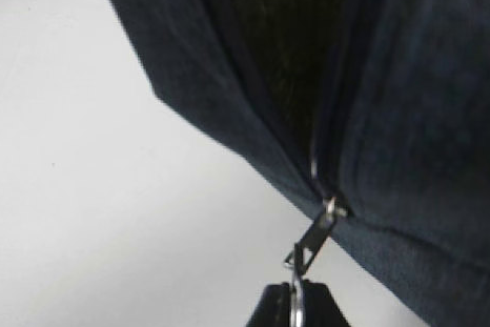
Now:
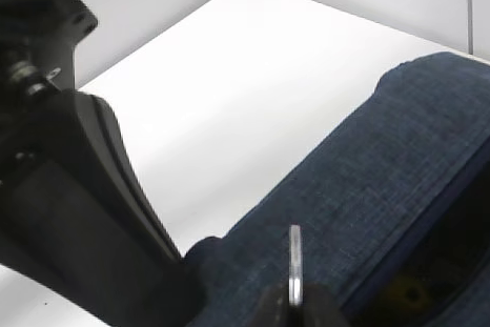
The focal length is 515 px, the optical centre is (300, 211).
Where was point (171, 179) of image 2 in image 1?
out of view
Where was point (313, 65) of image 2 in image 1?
out of view
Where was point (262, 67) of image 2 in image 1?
out of view
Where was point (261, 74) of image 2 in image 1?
out of view
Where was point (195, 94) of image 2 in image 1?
out of view
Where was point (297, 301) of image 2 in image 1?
on the gripper
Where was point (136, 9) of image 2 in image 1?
out of view
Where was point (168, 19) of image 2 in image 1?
out of view
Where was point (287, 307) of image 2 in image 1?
on the gripper
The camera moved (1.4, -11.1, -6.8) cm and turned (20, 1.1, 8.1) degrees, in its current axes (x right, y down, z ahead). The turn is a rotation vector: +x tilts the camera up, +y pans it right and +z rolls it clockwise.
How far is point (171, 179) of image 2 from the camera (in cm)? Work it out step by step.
Match in image 1: out of view, so can't triangulate
Estimated depth ~ 55.8 cm
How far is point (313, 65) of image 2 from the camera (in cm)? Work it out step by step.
Match in image 1: out of view, so can't triangulate
Estimated depth ~ 61.9 cm
